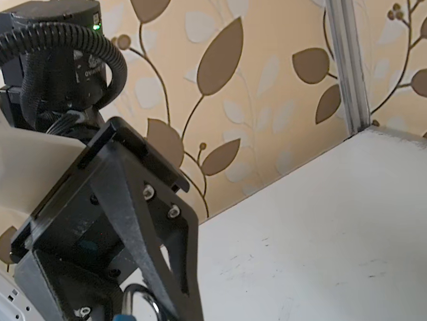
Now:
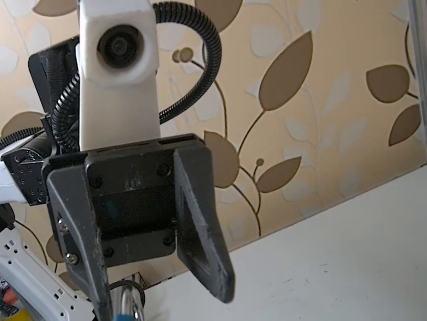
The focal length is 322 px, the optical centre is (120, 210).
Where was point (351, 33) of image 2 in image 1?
[276, 18]
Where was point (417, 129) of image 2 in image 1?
[338, 107]
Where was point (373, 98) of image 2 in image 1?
[299, 80]
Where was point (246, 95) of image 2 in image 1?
[185, 81]
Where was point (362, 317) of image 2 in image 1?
[299, 284]
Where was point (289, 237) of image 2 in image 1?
[233, 216]
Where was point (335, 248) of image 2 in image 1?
[274, 222]
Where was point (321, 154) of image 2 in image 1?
[257, 134]
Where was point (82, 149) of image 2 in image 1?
moved
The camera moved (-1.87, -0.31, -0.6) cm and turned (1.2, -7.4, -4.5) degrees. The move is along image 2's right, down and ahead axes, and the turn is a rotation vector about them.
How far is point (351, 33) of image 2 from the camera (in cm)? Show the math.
Match in image 1: (276, 18)
Lens distortion: small, but non-square pixels can throw off triangulation
Depth by eye ≈ 64.4 cm
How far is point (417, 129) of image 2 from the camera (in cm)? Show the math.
Match in image 1: (338, 107)
Lens distortion: small, but non-square pixels can throw off triangulation
Depth by eye ≈ 71.2 cm
